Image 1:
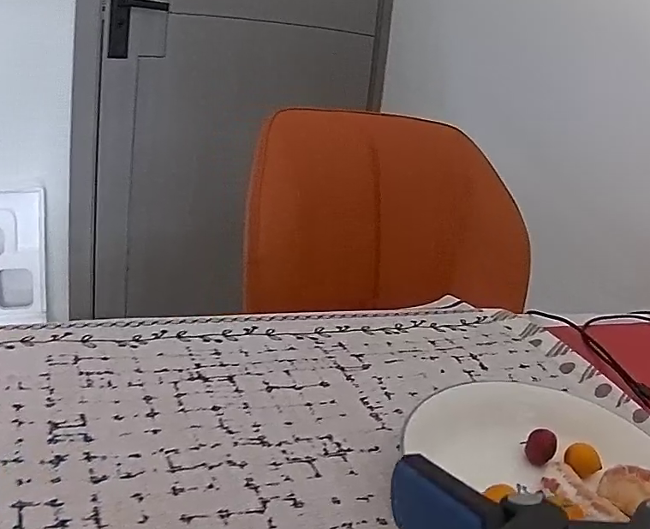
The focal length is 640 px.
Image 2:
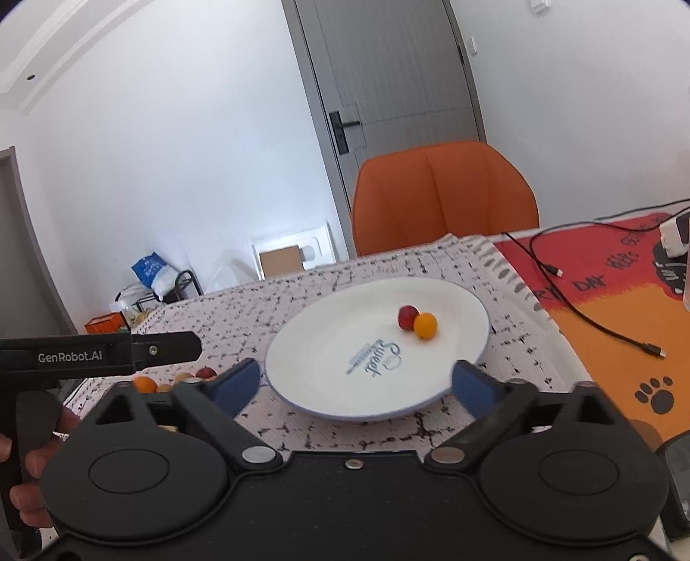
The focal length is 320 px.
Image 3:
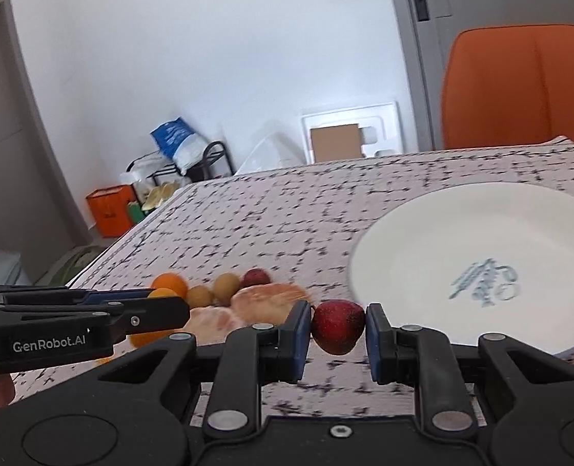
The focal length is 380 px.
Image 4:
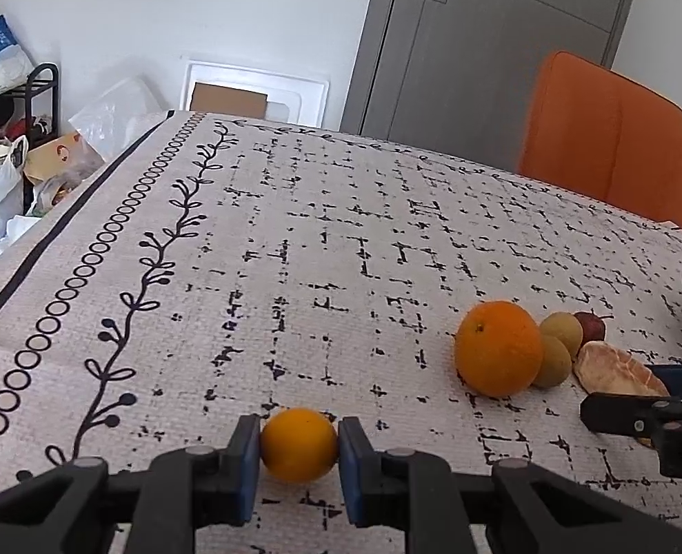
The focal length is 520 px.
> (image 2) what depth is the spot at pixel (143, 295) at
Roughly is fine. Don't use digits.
one hundred eighty-four centimetres
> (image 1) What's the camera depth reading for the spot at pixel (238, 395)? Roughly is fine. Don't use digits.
forty-four centimetres
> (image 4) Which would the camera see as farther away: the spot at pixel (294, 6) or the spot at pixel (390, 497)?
the spot at pixel (294, 6)
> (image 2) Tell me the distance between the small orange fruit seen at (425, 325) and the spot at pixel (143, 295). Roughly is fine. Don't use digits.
two hundred fourteen centimetres
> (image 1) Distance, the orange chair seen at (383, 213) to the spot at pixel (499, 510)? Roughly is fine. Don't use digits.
eighty-four centimetres
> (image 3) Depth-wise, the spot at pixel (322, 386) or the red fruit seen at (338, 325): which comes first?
the red fruit seen at (338, 325)
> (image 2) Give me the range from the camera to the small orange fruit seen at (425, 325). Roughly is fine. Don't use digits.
thirty-one centimetres
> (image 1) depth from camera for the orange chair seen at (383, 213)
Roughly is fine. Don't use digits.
ninety-three centimetres
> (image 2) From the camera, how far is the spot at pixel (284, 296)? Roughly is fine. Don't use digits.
forty-nine centimetres
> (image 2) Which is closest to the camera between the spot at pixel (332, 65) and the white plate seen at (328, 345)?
the white plate seen at (328, 345)
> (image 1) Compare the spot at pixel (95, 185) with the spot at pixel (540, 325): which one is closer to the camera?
the spot at pixel (540, 325)
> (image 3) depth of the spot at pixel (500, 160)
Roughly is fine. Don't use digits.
forty-two centimetres
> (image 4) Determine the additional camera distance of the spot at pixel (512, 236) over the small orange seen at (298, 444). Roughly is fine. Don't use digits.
twenty-four centimetres
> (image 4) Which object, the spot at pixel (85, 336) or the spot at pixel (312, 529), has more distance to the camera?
the spot at pixel (85, 336)
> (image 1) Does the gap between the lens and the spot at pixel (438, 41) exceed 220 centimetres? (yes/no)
no
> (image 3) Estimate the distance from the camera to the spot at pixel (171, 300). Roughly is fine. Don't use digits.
twenty centimetres
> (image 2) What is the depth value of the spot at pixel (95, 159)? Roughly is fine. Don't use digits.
one hundred fifty-seven centimetres
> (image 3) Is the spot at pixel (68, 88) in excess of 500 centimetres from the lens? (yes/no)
no
